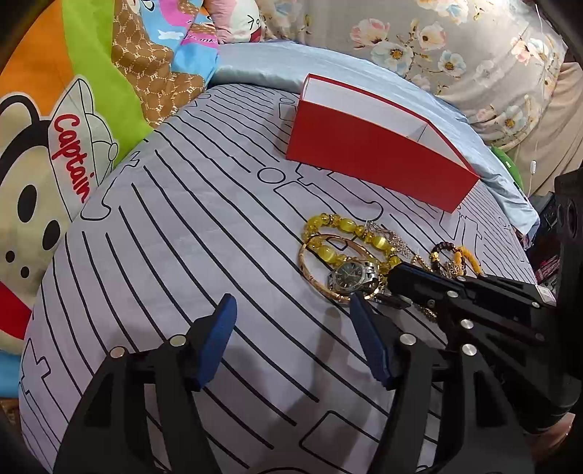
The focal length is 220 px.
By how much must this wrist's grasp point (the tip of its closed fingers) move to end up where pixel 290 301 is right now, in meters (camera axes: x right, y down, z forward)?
(-0.001, 0.004, 0.002)

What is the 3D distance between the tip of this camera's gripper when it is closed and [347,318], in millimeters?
40

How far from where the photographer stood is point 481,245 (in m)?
0.22

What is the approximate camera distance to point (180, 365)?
60 millimetres

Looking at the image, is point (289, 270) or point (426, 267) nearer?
point (289, 270)

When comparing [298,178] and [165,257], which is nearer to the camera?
[165,257]

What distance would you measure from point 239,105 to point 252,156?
0.468ft

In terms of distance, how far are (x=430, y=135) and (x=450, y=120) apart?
29.23 inches

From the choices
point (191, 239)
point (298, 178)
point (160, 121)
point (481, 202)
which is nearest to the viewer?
point (191, 239)

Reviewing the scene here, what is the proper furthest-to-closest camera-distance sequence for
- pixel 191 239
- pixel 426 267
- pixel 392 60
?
pixel 392 60 > pixel 426 267 > pixel 191 239

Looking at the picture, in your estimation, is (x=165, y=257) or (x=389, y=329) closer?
(x=389, y=329)

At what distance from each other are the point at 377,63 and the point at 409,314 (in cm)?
124.9

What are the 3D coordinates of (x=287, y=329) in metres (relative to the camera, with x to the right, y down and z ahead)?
(-0.002, 0.053, 0.122)

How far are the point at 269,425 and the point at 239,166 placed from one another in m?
0.20

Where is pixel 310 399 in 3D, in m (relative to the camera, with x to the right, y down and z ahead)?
(0.010, 0.088, 0.098)

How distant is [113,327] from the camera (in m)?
0.09

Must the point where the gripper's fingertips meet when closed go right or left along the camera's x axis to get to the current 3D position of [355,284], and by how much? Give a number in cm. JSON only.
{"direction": "right", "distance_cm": 4.1}

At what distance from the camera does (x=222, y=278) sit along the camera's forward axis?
0.13 meters

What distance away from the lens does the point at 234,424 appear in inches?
3.21

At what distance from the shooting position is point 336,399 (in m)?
0.10

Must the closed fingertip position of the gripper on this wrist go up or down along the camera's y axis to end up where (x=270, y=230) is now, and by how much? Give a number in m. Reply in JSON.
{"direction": "up", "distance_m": 0.039}

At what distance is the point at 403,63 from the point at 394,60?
0.05 m

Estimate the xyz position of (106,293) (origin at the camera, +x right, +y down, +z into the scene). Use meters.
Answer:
(-0.114, 0.035, 0.100)

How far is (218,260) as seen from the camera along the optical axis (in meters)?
0.14

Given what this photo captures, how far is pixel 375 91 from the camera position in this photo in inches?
18.00

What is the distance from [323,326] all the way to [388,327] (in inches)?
2.04

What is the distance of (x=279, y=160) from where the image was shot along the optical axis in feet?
0.71
